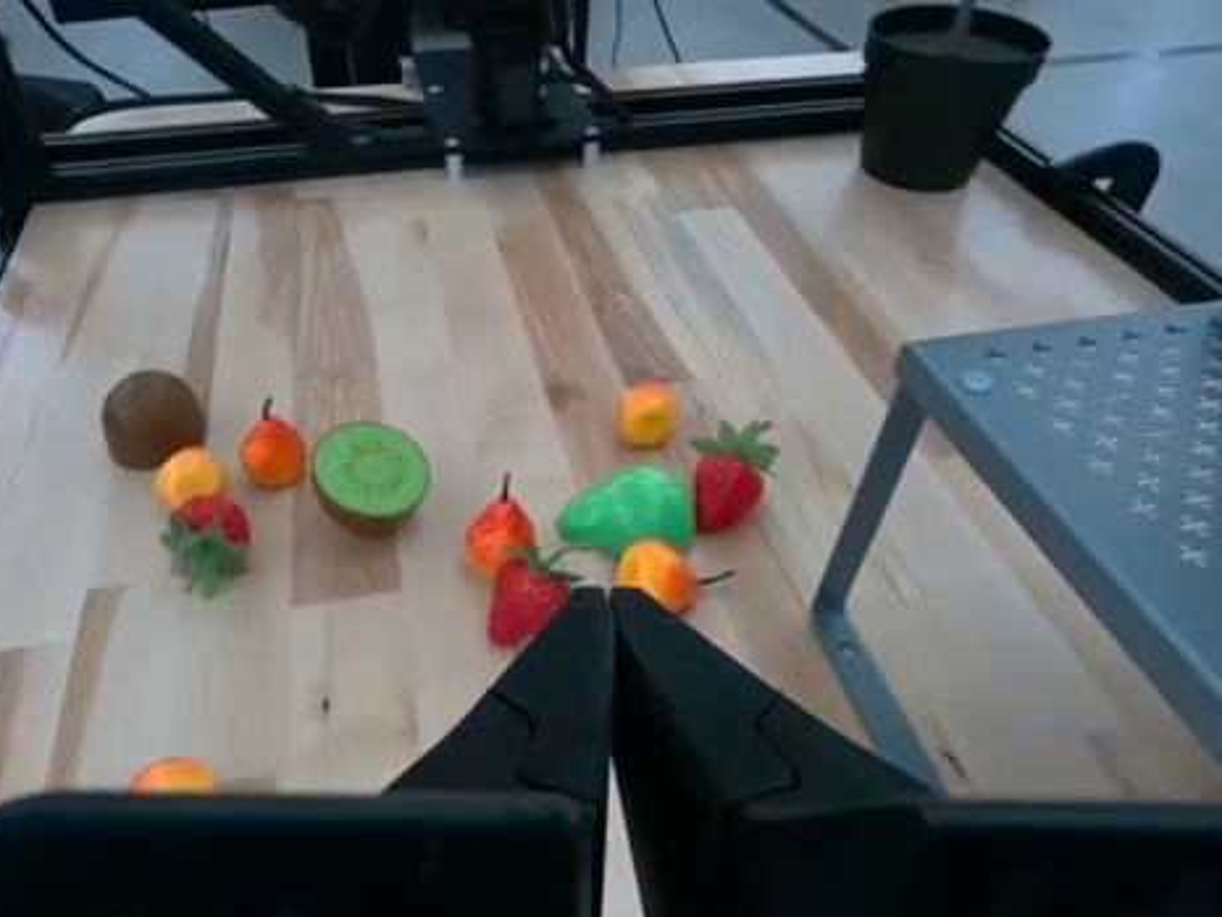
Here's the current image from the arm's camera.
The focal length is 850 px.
A grasp on the halved green kiwi requires a jaw opening of about fifty-one millimetres.
